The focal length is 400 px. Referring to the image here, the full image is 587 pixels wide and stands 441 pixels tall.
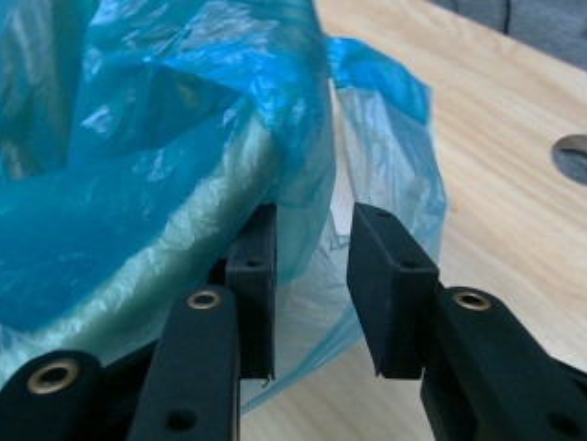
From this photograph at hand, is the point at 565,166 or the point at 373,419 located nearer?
the point at 373,419

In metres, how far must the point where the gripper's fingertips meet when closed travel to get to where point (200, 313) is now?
0.052

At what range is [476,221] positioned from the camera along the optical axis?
0.949 ft

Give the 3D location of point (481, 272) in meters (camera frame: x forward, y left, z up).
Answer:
(0.270, -0.124, -0.035)

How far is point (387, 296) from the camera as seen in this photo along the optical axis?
0.076 metres

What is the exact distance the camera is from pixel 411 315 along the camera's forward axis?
0.248 feet

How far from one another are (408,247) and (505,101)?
0.321 meters

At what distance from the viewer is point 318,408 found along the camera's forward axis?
23.6 centimetres

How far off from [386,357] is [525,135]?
311mm

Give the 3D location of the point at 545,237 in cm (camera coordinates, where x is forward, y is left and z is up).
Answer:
(27.9, -17.2, -1.2)

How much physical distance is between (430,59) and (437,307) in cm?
36.2

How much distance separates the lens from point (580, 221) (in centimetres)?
28.3

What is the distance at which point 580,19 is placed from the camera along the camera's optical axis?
1.272m

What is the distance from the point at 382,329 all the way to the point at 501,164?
27.9cm

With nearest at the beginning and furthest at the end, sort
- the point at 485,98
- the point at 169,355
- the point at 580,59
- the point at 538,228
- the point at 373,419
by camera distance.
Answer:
the point at 169,355 < the point at 373,419 < the point at 538,228 < the point at 485,98 < the point at 580,59

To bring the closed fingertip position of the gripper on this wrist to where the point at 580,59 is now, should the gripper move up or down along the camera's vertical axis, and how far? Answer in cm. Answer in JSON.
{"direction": "up", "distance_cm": 47.2}

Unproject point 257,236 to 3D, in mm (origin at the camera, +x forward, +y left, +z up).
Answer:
(86, 8, -3)

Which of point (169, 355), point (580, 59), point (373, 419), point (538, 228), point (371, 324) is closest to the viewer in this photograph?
point (169, 355)

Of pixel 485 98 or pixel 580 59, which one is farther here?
pixel 580 59

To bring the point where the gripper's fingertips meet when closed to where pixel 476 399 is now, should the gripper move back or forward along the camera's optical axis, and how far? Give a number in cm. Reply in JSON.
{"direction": "back", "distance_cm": 5.8}

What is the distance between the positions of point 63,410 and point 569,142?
0.381 m

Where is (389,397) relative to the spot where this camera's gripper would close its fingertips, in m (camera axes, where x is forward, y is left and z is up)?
(0.124, -0.053, -0.098)

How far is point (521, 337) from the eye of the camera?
0.061 m

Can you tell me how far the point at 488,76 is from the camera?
1.178 feet

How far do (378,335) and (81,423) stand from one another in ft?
0.181

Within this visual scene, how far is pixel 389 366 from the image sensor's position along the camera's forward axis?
0.079 m
